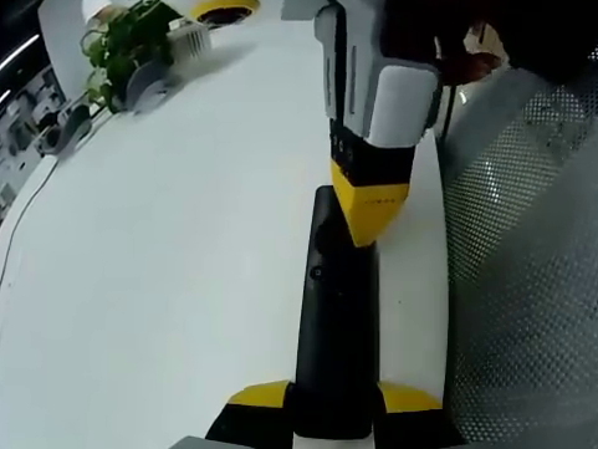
Estimate the camera's range to pixel [282, 185]. 20.6 cm
distance pixel [233, 169] and pixel [223, 305] 12.6 cm
Find the distance between pixel [403, 143] and pixel [322, 218]. 8.7 cm
Please verify whether the lens is less than 20 cm from pixel [306, 276]. (yes/no) Yes
What distance separates pixel [223, 305] from the camera? 15.3 cm
What's the depth of pixel [233, 169] in this frame? 23.1 cm
